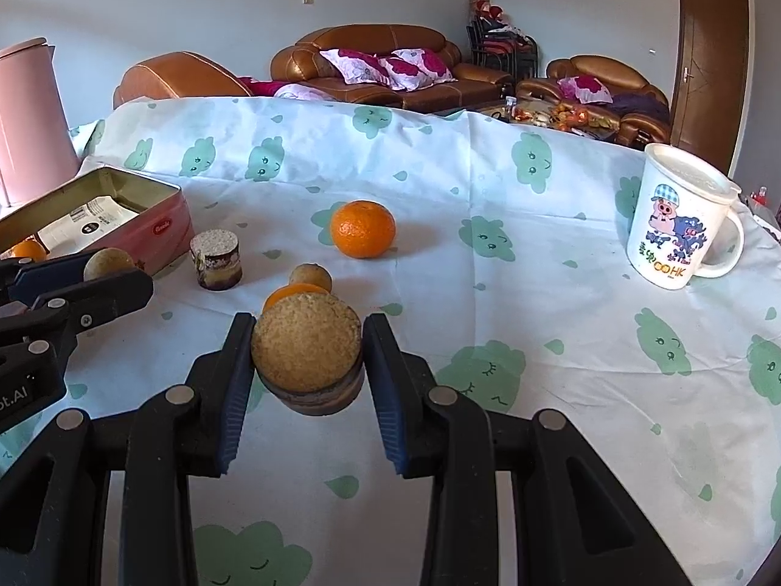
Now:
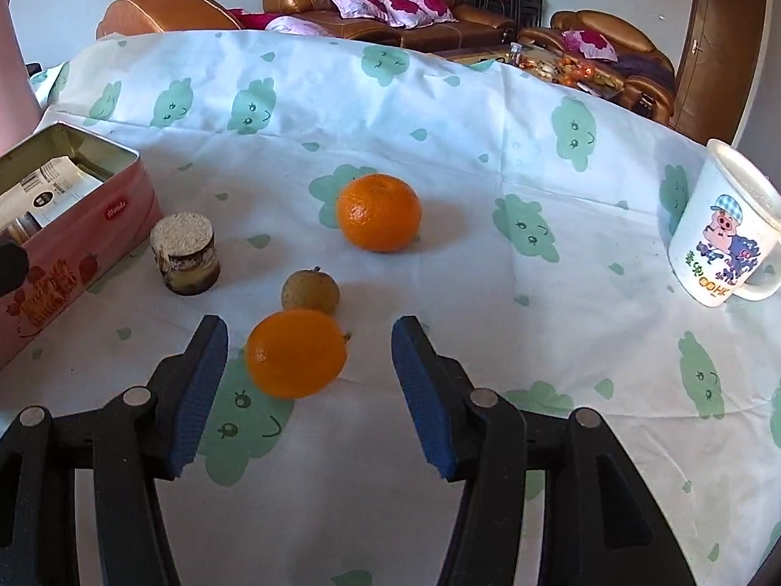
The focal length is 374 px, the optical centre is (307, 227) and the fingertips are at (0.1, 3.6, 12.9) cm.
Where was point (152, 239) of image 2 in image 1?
[192, 246]
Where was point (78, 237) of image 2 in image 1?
[131, 247]
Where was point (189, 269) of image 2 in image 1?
[220, 267]
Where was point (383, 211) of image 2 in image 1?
[364, 224]
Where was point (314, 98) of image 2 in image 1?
[315, 151]
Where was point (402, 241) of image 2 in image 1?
[380, 249]
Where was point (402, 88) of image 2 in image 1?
[386, 139]
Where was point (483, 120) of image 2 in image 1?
[453, 159]
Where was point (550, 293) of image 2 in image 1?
[506, 282]
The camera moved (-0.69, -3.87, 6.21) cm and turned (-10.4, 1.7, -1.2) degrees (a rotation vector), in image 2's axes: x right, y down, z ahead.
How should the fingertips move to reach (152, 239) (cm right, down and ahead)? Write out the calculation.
Same point in image 1: (192, 246)
Lens distortion: small
Corrected for the turn = (192, 246) rotated by (10.4, -1.7, 1.2) degrees = (179, 175)
Parallax in y = 175 - 239 = -64 px
Pixels from centre = 175 - 227 = -52 px
Depth = (focal length * move down - pixels from centre * move ahead) / parallax = (374 * (-3.87) - (-52) * 6.21) / (-64) = (-1447.38 - (-322.92)) / (-64) = -1124.46 / (-64) = 17.6 cm
Right of the camera ~ -7.8 cm
Down from the camera ~ 0.6 cm
Offset = (right, down, depth) - fingertips = (-7.8, 0.6, 17.6) - (0.1, 3.6, 12.9) = (-7.9, -3.0, 4.7) cm
Would closing now pinch that exact spot? no
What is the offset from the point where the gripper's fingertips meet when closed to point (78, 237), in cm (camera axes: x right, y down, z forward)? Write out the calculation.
Same point in image 1: (131, 247)
Lens distortion: significant, but it mostly cancels in the depth
Corrected for the turn = (131, 247) rotated by (10.4, -1.7, 1.2) degrees = (116, 175)
Parallax in y = 175 - 237 = -62 px
Pixels from centre = 175 - 227 = -52 px
Depth = (focal length * move down - pixels from centre * move ahead) / parallax = (374 * (-3.87) - (-52) * 6.21) / (-62) = (-1447.38 - (-322.92)) / (-62) = -1124.46 / (-62) = 18.1 cm
Right of the camera ~ -12.8 cm
Down from the camera ~ 0.5 cm
Offset = (right, down, depth) - fingertips = (-12.8, 0.5, 18.1) - (0.1, 3.6, 12.9) = (-12.9, -3.1, 5.2) cm
Would closing now pinch that exact spot? no
